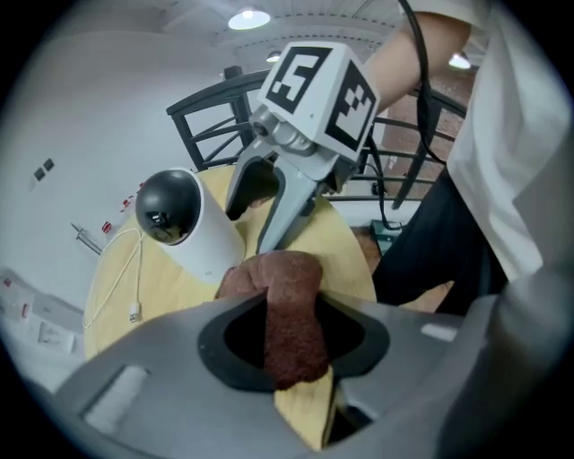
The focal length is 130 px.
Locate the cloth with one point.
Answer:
[289,309]

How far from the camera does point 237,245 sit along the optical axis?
135mm

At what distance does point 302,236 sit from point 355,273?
0.072 m

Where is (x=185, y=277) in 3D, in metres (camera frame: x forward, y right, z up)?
(0.143, -0.130, -0.065)

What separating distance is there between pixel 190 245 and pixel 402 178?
120.0 centimetres

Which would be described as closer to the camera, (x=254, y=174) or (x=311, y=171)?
(x=311, y=171)

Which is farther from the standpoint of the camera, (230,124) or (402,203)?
(230,124)

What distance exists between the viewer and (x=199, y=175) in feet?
1.045

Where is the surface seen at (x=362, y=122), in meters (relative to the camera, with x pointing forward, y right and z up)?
(0.083, 0.060, 0.083)

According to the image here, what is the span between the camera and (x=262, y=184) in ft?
0.586

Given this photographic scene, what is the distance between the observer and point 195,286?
135mm

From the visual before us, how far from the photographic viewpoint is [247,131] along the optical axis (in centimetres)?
125.0

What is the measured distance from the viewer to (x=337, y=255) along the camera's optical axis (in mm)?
141

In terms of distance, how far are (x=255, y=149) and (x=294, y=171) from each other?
66 millimetres

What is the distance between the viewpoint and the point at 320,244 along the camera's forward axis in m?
0.151

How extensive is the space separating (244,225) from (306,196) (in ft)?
0.353

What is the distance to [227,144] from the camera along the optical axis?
964 millimetres

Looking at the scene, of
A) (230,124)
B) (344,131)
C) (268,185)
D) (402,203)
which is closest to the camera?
(344,131)
